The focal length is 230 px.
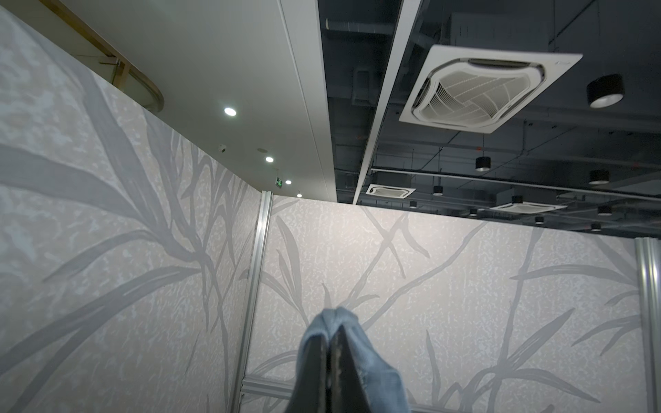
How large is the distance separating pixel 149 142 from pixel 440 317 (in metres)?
0.834

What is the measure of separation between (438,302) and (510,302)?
22.4cm

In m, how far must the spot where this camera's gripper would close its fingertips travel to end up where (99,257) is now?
0.321

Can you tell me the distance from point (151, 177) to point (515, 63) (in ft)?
7.269

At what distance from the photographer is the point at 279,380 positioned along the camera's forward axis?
0.715 meters

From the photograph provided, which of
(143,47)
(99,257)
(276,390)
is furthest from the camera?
(143,47)

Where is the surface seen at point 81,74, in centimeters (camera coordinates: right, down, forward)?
(-24.9, -12.3, 23.2)

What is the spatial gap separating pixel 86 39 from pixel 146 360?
2.464 metres

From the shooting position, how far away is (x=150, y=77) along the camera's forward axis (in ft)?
6.904

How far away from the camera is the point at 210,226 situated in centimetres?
49.2

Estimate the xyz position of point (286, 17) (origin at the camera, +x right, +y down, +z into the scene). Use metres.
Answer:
(-0.261, -1.062, 1.397)

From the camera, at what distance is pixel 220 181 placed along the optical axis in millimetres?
513

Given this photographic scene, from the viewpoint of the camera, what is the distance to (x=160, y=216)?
355 millimetres

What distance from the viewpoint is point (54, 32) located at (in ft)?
5.518

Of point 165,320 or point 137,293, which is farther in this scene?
point 165,320

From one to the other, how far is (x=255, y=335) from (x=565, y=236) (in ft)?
3.412

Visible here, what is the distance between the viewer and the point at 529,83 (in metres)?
1.718

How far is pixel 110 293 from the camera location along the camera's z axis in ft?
0.949

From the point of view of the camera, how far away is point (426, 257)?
0.756m

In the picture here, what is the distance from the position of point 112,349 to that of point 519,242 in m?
1.008

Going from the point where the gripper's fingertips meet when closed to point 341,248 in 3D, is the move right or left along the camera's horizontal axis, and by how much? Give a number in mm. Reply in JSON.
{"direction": "right", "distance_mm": 39}

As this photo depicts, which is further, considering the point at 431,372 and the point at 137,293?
the point at 431,372

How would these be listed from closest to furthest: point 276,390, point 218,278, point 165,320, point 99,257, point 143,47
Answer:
point 99,257 → point 165,320 → point 218,278 → point 276,390 → point 143,47

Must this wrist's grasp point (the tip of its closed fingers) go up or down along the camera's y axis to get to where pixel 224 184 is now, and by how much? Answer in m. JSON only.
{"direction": "up", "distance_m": 0.095}

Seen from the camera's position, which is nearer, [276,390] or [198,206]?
[198,206]

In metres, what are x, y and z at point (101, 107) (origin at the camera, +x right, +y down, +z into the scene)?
(-0.251, -0.101, 0.253)

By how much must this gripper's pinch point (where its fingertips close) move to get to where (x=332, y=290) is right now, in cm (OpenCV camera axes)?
(1.2, 20.8, 65.8)
